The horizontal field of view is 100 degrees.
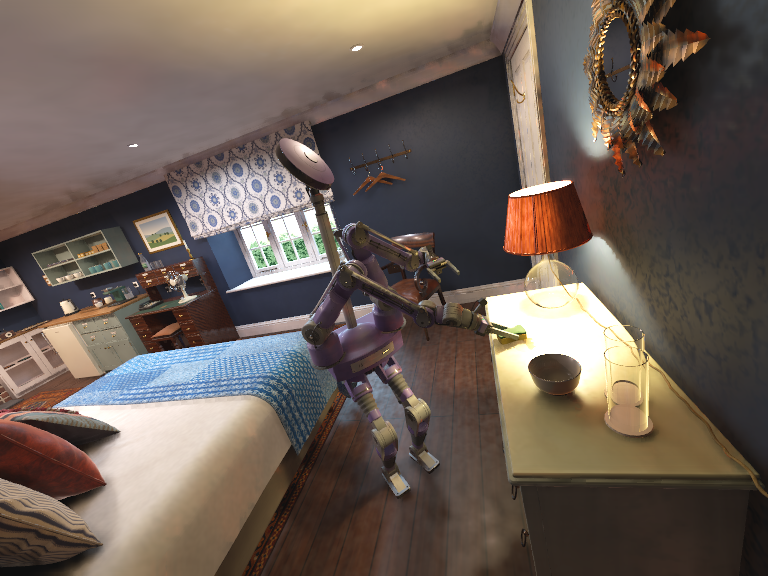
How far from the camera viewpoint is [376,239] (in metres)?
1.428

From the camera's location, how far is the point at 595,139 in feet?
3.300

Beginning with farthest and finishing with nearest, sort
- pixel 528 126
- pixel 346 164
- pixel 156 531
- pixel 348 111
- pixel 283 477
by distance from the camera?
pixel 346 164 → pixel 348 111 → pixel 528 126 → pixel 283 477 → pixel 156 531

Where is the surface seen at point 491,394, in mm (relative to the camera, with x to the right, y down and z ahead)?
(710, 703, 2121)

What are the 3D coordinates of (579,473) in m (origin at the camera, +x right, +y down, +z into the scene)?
(0.411, 0.390, 0.675)

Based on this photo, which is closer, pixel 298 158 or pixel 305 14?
pixel 298 158

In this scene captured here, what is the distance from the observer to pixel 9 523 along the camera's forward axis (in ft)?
2.853

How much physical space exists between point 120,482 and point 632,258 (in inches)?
80.82

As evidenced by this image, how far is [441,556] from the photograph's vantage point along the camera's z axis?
1.332m

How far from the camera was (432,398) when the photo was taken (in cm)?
224.1

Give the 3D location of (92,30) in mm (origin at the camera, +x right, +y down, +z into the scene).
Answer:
(-1079, -953, 1189)

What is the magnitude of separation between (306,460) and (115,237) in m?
4.043

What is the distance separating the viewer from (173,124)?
2412mm

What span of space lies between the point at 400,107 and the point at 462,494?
3027 millimetres

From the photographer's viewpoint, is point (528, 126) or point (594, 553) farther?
point (528, 126)

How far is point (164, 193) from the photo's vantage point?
3.893 meters

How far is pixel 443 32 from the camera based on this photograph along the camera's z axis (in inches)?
85.39

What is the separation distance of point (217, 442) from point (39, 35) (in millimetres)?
1659

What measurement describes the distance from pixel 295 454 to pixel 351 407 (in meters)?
0.627

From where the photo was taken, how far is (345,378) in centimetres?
147.3

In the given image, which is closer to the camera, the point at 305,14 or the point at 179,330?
the point at 305,14

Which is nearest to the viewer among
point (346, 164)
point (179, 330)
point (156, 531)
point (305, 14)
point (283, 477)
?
point (156, 531)

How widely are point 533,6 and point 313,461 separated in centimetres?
273.6
